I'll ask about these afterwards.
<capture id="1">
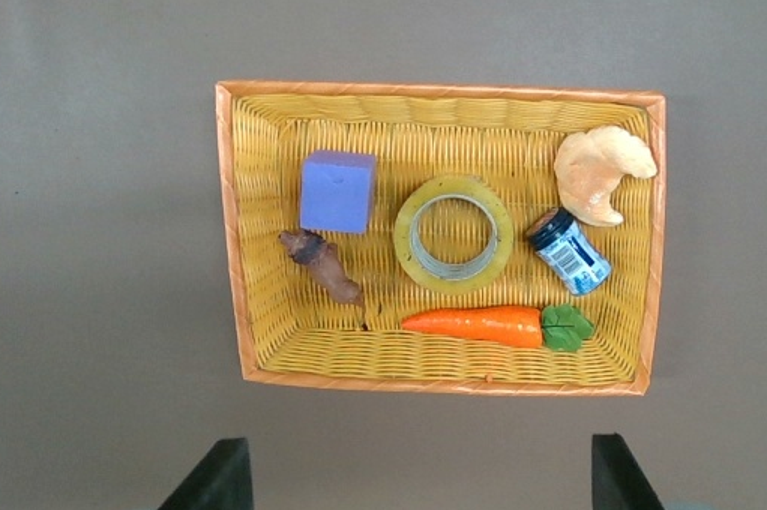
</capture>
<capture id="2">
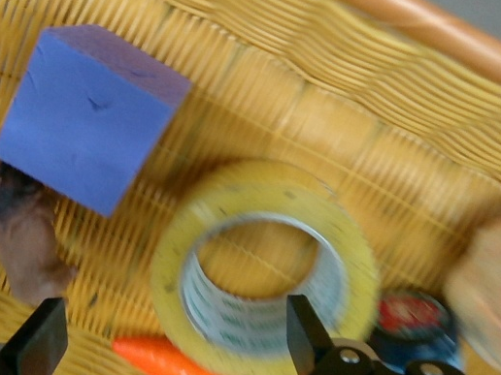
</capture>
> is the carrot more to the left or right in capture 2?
Left.
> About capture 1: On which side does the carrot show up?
Right.
